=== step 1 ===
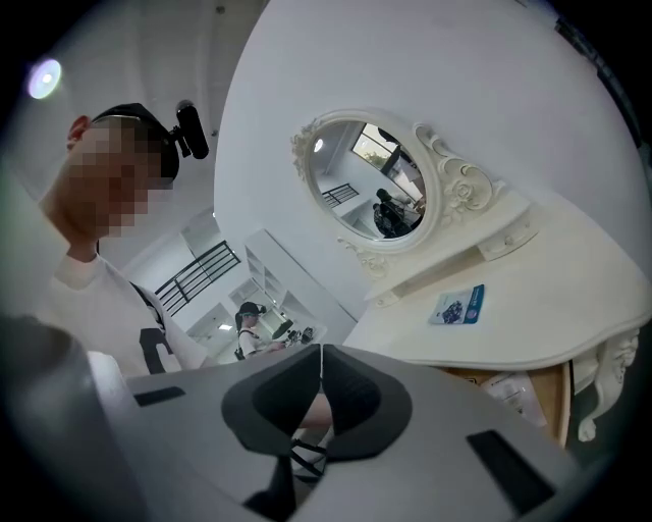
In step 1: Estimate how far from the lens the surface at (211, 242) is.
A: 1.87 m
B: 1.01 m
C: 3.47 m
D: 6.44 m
C
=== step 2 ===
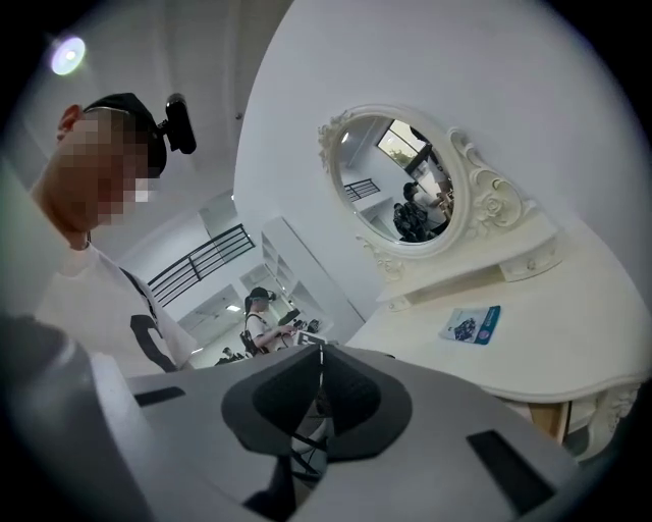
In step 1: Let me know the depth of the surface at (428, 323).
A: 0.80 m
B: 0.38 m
B
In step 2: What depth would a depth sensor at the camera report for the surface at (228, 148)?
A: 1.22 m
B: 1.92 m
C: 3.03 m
C
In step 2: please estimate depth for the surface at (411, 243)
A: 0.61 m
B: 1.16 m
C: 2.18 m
A
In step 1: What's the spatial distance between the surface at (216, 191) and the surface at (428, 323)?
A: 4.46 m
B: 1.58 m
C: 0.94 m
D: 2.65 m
D
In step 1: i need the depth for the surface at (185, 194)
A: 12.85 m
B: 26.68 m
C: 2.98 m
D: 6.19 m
C
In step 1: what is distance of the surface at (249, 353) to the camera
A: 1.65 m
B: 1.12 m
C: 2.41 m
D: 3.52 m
B
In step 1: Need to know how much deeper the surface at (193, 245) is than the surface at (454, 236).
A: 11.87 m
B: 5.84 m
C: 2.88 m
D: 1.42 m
C
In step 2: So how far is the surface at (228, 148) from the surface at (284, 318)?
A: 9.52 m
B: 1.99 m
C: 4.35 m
C
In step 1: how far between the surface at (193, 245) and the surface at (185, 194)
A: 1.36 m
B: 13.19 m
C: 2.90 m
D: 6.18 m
A
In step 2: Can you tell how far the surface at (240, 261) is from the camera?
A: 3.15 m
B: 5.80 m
A
